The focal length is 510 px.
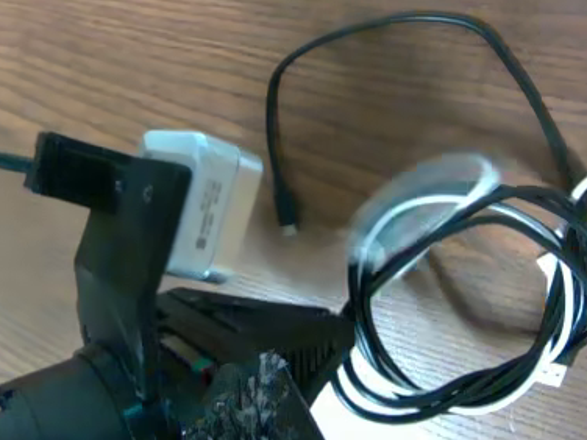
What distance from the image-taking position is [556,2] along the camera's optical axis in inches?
10.52

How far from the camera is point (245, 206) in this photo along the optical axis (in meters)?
0.151

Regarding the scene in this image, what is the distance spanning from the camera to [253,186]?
15.1 cm

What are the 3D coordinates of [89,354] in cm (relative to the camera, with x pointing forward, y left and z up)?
(15.8, 6.6, -4.4)

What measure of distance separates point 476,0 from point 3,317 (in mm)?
390

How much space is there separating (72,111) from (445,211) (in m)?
0.264

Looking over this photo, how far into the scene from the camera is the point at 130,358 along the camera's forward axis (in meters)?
0.145

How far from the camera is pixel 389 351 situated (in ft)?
0.957

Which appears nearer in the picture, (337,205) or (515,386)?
(515,386)

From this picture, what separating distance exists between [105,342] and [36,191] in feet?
0.172

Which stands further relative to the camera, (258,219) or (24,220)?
(24,220)

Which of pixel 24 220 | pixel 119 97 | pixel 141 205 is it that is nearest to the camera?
pixel 141 205

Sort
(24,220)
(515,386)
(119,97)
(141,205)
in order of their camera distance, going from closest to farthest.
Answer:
(141,205)
(515,386)
(119,97)
(24,220)

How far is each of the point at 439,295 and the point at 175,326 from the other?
16.6cm

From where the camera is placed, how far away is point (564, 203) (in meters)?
0.251

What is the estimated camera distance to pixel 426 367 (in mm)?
286

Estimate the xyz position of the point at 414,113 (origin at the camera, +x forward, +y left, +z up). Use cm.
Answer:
(28.7, -6.5, 5.9)

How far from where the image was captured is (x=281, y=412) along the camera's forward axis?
0.073m

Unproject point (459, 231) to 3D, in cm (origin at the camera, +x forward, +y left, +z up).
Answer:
(27.9, -8.7, -0.6)

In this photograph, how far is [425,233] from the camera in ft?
0.893

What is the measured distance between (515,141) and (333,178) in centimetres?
9.6

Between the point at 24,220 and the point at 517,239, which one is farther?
the point at 24,220

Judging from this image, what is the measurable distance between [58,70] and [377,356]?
11.71 inches
